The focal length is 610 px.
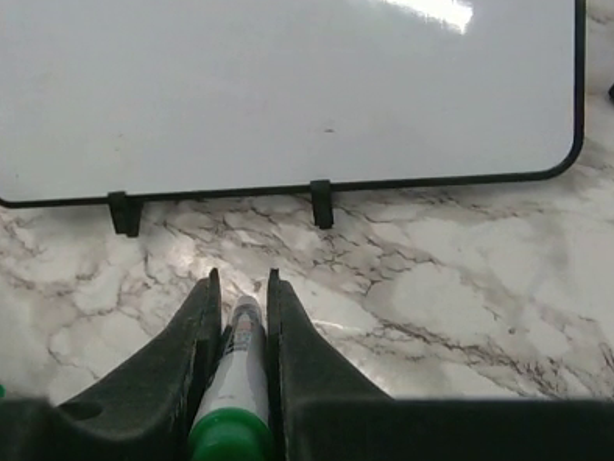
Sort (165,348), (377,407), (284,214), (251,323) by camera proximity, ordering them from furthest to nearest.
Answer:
(284,214), (251,323), (165,348), (377,407)

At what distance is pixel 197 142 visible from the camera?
0.413 meters

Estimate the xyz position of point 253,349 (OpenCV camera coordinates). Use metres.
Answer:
(-0.010, 0.022, 0.115)

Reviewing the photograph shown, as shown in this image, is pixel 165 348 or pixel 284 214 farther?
pixel 284 214

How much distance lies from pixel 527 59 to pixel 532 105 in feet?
0.090

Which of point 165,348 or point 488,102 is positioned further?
point 488,102

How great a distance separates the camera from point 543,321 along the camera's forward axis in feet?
1.224

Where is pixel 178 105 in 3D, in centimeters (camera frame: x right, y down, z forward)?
(-8.7, -8.5, 40.9)

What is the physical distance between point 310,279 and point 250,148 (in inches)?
3.82

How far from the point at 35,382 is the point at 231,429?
1.318 feet

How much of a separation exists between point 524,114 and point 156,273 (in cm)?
27.1

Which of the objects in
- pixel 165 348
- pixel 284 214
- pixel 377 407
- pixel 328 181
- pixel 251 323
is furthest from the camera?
pixel 284 214

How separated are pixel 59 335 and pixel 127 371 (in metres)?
0.384

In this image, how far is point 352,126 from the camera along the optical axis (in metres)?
0.396

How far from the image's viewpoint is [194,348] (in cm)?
10.3

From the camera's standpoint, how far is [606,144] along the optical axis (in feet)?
1.342

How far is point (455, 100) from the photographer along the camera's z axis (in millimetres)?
384

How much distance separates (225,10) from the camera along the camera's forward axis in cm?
38.8

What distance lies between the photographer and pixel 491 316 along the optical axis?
1.247 feet

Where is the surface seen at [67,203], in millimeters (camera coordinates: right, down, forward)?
(-176, -20, 438)

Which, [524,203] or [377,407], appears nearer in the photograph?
[377,407]

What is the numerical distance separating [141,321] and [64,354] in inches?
2.44

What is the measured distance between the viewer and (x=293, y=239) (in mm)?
431
